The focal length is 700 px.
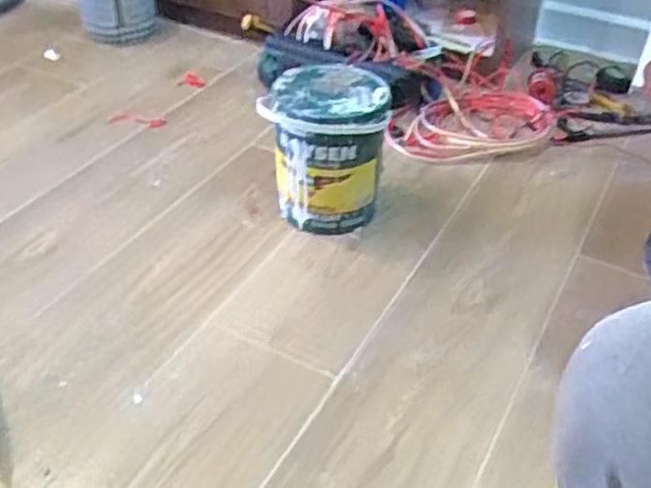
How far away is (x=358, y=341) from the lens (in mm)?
922

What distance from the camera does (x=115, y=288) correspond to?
981mm

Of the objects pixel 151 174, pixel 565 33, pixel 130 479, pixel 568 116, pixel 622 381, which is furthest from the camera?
pixel 565 33

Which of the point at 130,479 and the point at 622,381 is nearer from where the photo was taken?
the point at 622,381

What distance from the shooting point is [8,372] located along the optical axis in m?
0.880

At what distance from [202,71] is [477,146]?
1.934ft

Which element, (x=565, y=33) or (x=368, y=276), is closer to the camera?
(x=368, y=276)

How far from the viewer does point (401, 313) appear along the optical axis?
36.76 inches

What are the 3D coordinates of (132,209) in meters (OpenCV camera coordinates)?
(-0.312, -0.057, 1.147)

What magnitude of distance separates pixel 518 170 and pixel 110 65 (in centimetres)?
86.5

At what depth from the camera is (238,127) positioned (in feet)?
4.192

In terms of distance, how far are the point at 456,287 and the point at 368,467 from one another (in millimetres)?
307

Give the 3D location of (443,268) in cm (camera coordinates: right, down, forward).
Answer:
(17.1, 3.6, 100.6)

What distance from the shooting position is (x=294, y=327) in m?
0.958

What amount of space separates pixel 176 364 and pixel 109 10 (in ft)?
3.254

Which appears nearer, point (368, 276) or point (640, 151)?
point (368, 276)

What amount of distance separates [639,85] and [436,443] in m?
0.605

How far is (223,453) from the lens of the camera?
789 mm

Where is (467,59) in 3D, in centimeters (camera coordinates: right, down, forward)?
(28.5, -37.3, 139.9)

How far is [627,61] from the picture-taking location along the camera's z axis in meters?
1.576

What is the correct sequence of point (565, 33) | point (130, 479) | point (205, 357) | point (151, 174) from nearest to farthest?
point (130, 479) < point (205, 357) < point (151, 174) < point (565, 33)

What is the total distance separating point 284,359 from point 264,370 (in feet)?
0.101

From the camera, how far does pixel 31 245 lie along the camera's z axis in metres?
1.044
